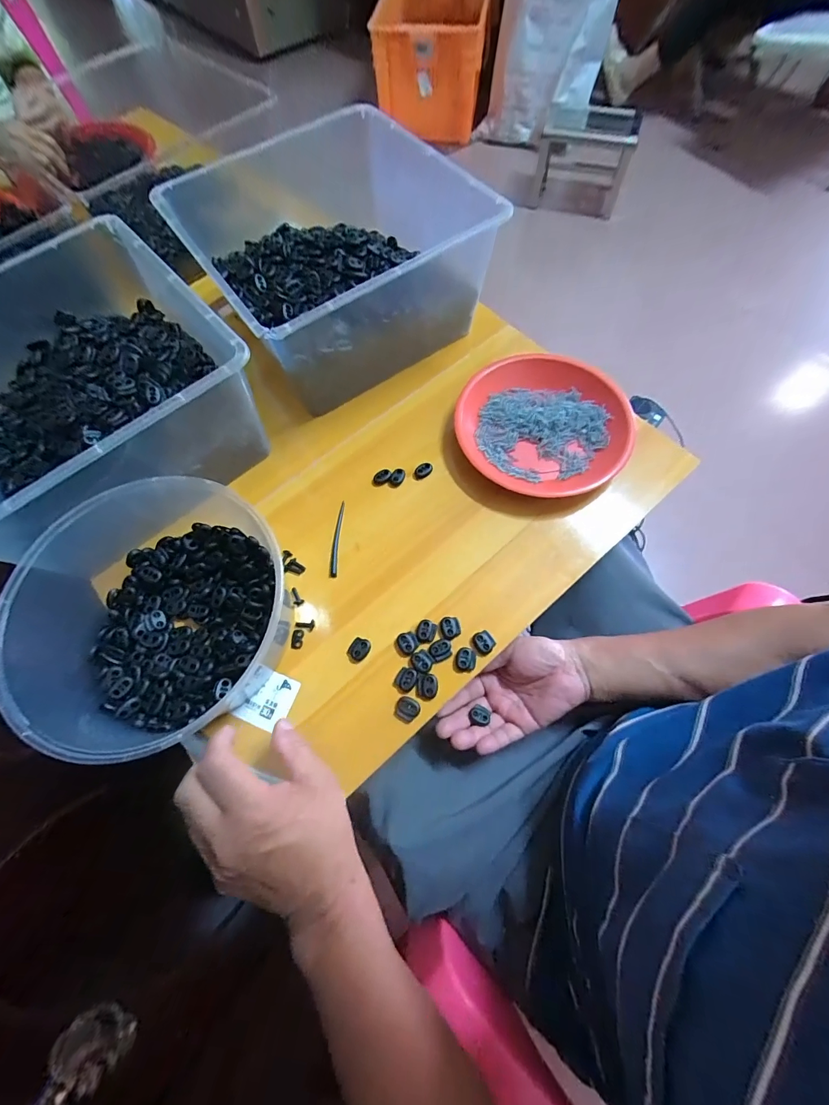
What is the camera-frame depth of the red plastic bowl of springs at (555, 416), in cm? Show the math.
Edges: (453, 425), (635, 425)
Real span across the view ~ 21.0 cm
Apparent span = 635 - 453 = 182 px
Focal length ~ 410 px
Depth = focal length * real span / apparent span = 410 * 21.0 / 182 = 47.3 cm
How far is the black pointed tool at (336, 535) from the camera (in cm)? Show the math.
Edges: (341, 502), (333, 579)
Real span across the view ~ 8.4 cm
Apparent span = sqrt((341 - 333)**2 + (579 - 502)**2) = 77 px
Depth = focal length * real span / apparent span = 410 * 8.4 / 77 = 44.7 cm
